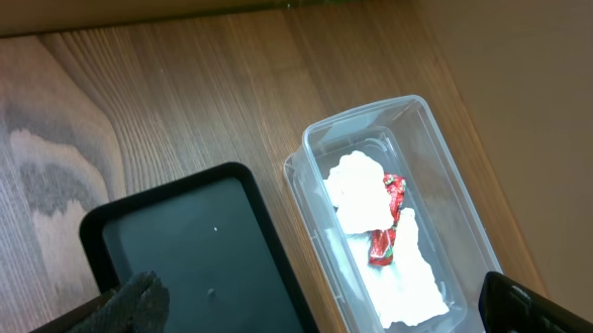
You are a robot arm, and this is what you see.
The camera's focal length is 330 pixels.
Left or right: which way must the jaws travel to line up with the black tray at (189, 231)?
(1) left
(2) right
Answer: (1)
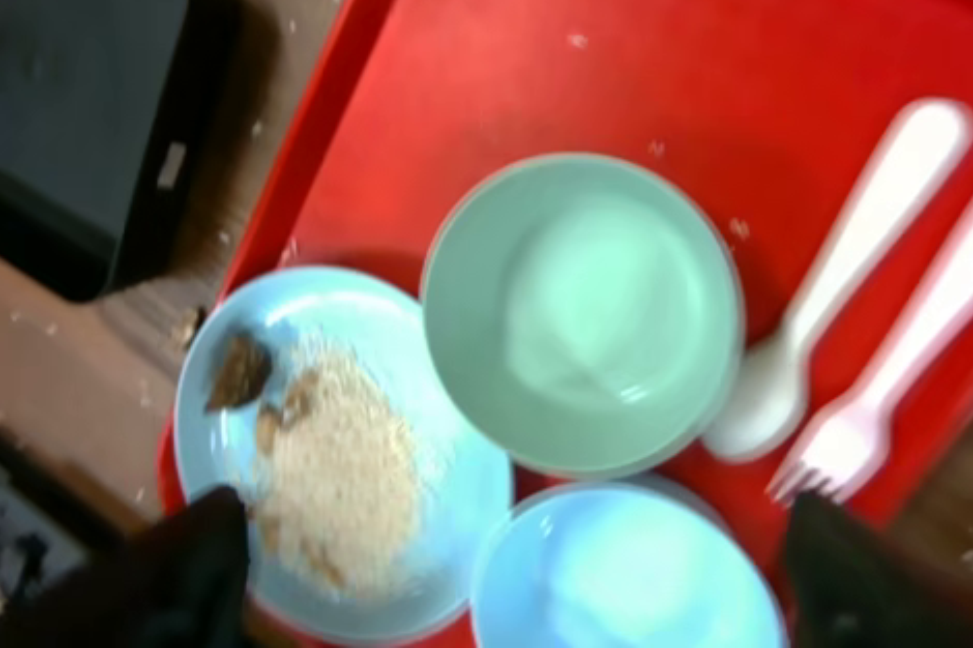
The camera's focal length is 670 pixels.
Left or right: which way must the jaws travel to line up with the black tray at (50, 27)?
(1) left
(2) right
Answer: (1)
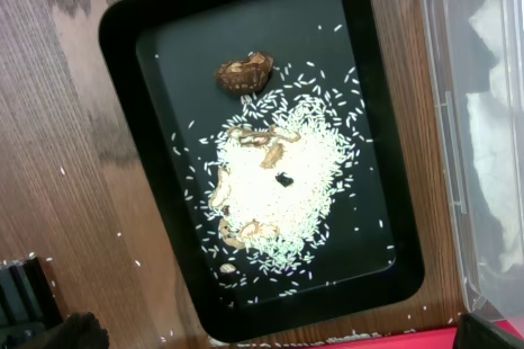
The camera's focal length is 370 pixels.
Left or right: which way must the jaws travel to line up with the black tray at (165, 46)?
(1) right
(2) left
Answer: (2)
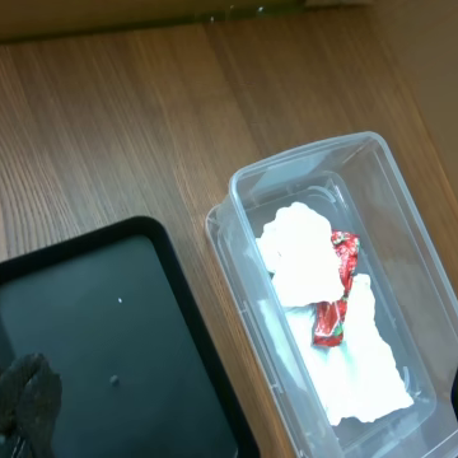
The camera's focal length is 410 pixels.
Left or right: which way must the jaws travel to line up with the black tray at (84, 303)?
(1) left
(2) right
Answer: (1)
